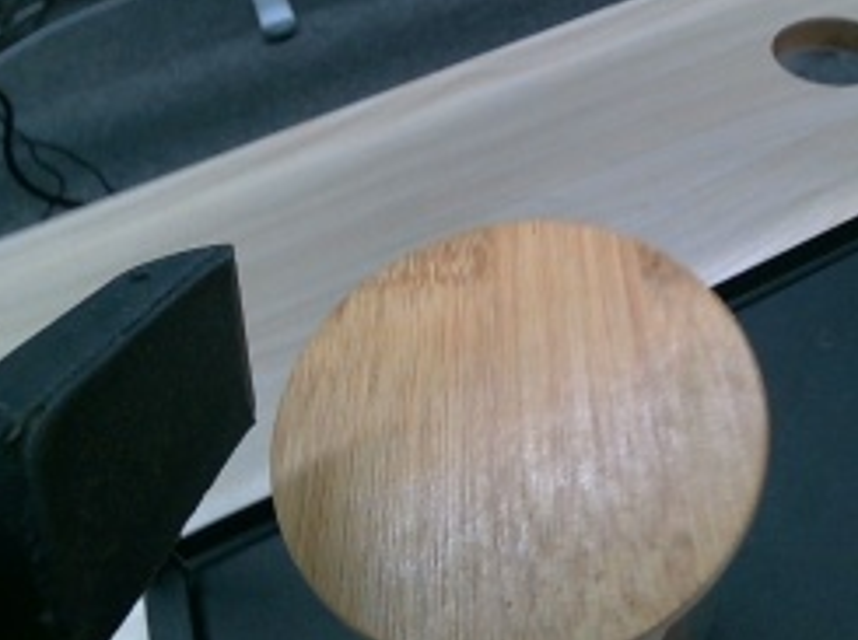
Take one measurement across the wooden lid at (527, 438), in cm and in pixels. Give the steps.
Physical size: about 6.6 cm
Endpoints: (274, 438), (765, 438)
Size in the image = 765 - 274 = 491 px
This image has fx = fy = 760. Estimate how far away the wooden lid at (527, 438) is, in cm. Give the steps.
Distance from the camera = focal length * physical size / size in the image = 760 * 6.6 / 491 = 10.2 cm
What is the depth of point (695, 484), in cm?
9.4
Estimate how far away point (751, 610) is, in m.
0.166
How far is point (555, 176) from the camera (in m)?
0.287
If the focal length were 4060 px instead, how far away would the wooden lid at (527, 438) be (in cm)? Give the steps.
Distance from the camera = focal length * physical size / size in the image = 4060 * 6.6 / 491 = 54.6 cm
